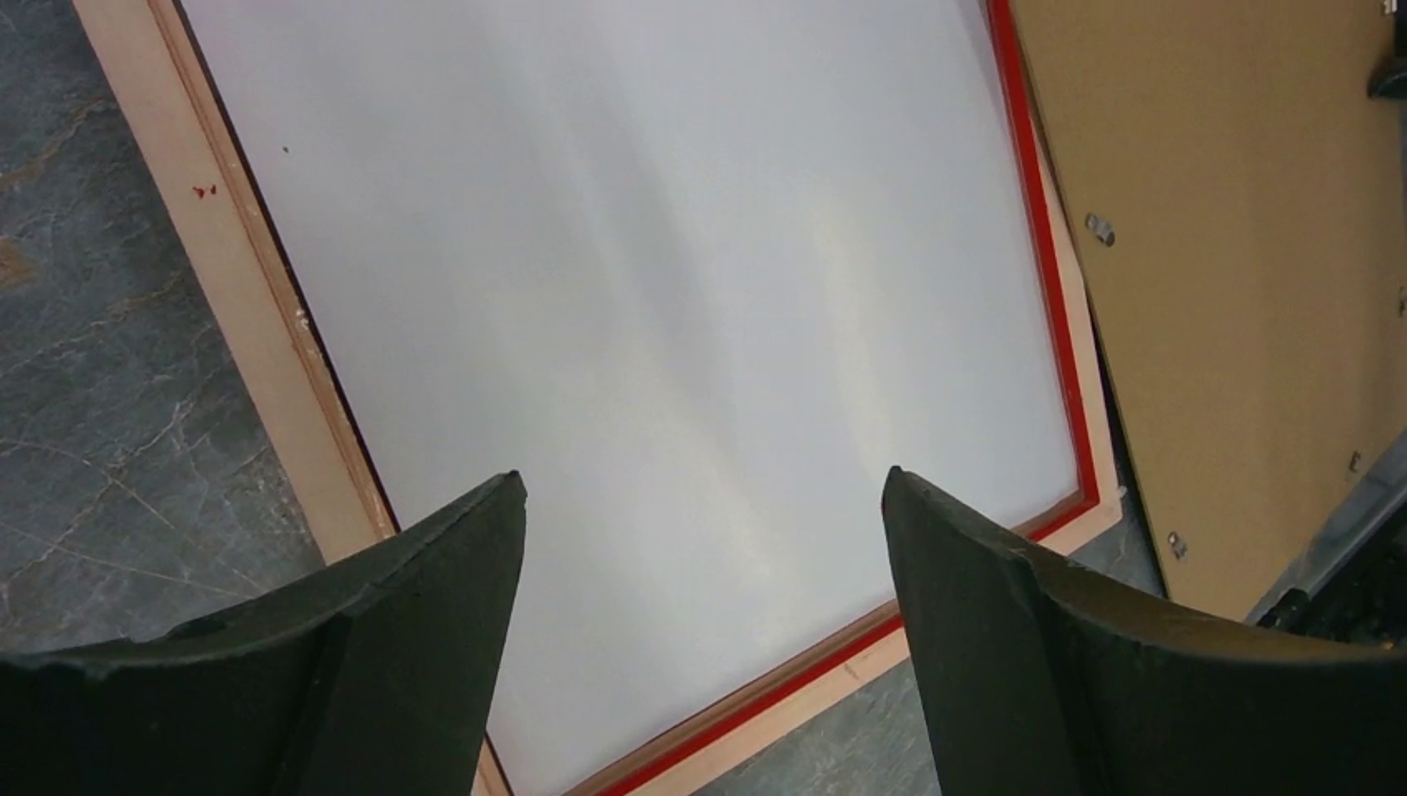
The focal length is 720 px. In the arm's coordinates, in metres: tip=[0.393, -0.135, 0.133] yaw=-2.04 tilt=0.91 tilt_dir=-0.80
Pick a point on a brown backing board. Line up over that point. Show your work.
Brown backing board: pixel (1223, 140)
Going straight down, the gripper lands at: (576, 441)
Offset right in the image: about 0.346 m
Offset up in the image: about 0.152 m
Image right, in the arm's axes = (cos(yaw), sin(yaw)) = (cos(-2.04), sin(-2.04)) = (-0.452, -0.892)
Image up, in the arm's axes = (-sin(yaw), cos(yaw)) = (0.892, -0.452)
Move = offset right * image right + offset up * image up = 0.346 * (-0.452, -0.892) + 0.152 * (0.892, -0.452) = (-0.021, -0.377) m
Goal = tip + move = (0.393, -0.135) + (-0.021, -0.377) = (0.372, -0.512) m
Length of the move = sqrt((-0.021)^2 + (-0.377)^2) = 0.378 m
Lined up before the move (within 0.02 m)? 0.378 >= 0.02, so no
